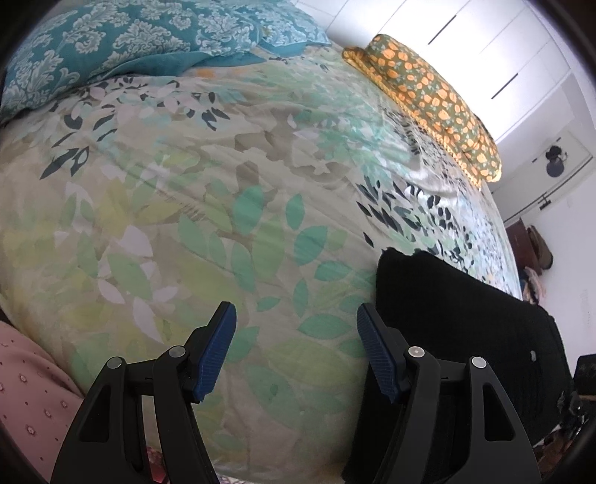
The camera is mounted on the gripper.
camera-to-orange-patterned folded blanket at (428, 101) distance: 760 millimeters
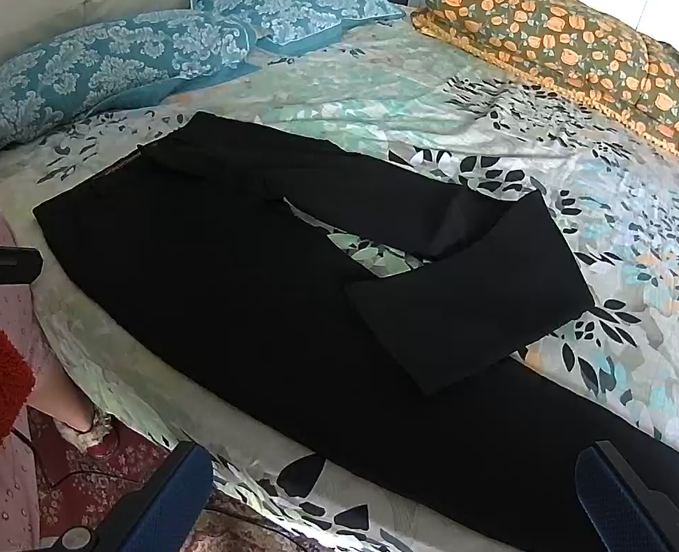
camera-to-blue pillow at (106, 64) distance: 731 millimeters
